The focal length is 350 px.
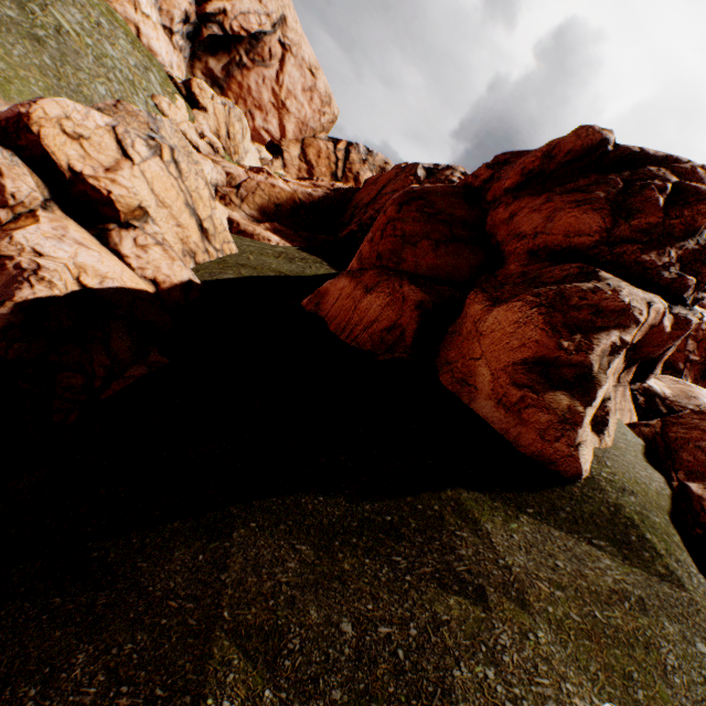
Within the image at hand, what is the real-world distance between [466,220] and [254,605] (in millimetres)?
11691

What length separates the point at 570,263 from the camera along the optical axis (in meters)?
7.80

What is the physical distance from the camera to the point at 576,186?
28.8 feet

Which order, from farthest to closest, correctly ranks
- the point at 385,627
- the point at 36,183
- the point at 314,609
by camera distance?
the point at 36,183 → the point at 314,609 → the point at 385,627

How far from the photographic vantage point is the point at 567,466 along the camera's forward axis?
16.8 feet

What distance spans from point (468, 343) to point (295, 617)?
6244mm

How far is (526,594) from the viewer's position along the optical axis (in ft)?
11.1

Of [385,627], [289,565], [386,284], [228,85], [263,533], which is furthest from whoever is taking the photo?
[228,85]

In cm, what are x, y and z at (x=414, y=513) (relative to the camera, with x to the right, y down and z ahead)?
(79, 207, 456)

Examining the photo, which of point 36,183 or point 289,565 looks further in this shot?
point 36,183

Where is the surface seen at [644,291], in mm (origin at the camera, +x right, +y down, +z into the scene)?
(5886, -1235, 7121)

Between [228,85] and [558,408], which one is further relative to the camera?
[228,85]

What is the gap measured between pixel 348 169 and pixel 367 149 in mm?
11130

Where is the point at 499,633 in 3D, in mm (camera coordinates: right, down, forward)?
(1260, 2420, 3043)

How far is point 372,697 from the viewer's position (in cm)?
266

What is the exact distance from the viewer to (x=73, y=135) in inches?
573

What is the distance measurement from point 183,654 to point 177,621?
404 millimetres

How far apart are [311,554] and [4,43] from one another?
33.4 metres

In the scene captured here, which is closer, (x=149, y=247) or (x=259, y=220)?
(x=149, y=247)

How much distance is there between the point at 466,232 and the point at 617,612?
409 inches

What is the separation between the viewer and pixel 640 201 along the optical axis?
7.55m

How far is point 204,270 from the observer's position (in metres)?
19.6

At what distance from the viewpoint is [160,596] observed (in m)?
3.68
